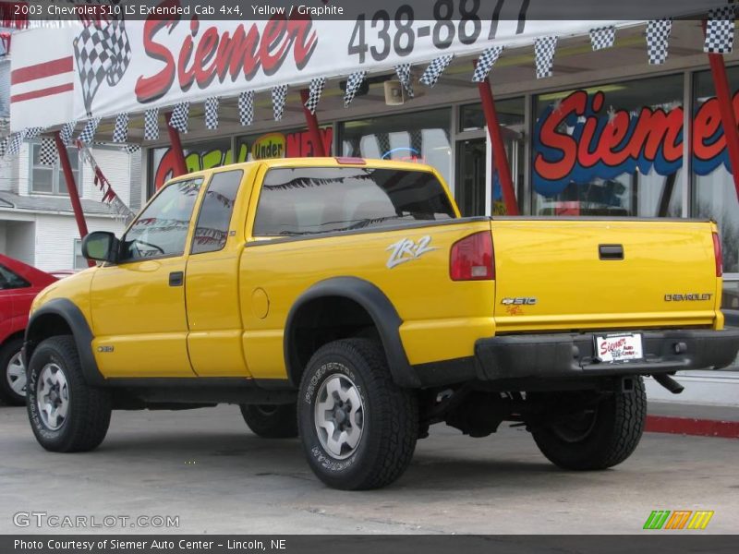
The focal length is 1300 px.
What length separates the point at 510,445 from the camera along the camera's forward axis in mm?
10125

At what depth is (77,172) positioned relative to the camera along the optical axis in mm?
43906

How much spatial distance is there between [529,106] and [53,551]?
10613 millimetres

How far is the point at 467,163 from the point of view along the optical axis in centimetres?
1627

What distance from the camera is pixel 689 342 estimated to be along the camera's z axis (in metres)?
7.23

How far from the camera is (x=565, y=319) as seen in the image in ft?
22.5

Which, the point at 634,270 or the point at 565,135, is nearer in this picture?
the point at 634,270

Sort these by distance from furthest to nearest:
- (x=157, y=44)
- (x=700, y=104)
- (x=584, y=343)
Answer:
(x=157, y=44) → (x=700, y=104) → (x=584, y=343)

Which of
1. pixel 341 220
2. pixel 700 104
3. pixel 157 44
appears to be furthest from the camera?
pixel 157 44

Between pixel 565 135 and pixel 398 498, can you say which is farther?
pixel 565 135

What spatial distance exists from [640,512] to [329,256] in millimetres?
2222

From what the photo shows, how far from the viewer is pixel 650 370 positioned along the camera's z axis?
7105mm

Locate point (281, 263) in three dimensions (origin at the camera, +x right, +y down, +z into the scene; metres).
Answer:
(-0.52, -0.08, 7.73)

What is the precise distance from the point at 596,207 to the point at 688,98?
5.44ft

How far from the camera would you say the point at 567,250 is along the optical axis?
6.89 m

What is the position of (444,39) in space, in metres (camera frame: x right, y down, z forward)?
(0.72, -2.28, 12.52)

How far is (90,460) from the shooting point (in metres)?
9.16

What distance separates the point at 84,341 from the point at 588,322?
13.1 ft

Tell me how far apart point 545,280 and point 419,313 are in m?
0.68

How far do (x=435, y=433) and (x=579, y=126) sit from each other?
503 centimetres

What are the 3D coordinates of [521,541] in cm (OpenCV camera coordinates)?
(68, 119, 586)

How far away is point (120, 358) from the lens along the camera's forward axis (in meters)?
9.03

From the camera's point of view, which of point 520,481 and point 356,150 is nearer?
point 520,481
